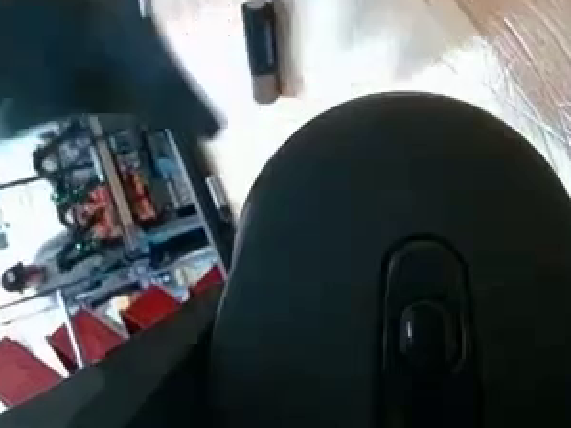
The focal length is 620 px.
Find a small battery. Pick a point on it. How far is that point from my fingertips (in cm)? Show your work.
Where the fingertips would meet: at (412, 312), depth ≈ 11.0 cm
Small battery: at (259, 8), depth ≈ 26.7 cm
Forward = object depth - fingertip depth = 26.7 - 11.0 = 15.7 cm
Right of the fingertips ≈ -5.1 cm
Down from the fingertips ≈ -10.3 cm
Total distance = √(forward² + right² + down²) = √(15.7² + (-5.1)² + (-10.3)²) = 19.5 cm
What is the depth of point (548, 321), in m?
0.075
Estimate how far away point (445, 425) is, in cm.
7.1
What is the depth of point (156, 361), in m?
0.074
